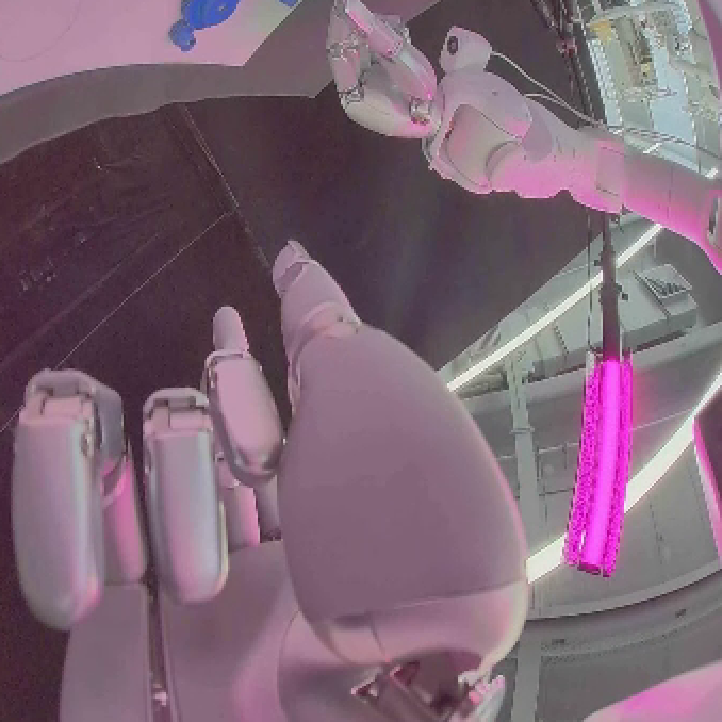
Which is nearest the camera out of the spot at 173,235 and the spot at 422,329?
spot at 173,235
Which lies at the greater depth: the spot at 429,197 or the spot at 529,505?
spot at 529,505
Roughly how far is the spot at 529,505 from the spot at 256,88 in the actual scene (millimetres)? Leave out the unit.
2662
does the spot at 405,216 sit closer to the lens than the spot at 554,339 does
yes
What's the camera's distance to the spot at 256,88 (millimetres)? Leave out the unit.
409
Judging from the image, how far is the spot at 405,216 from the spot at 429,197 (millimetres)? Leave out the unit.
112
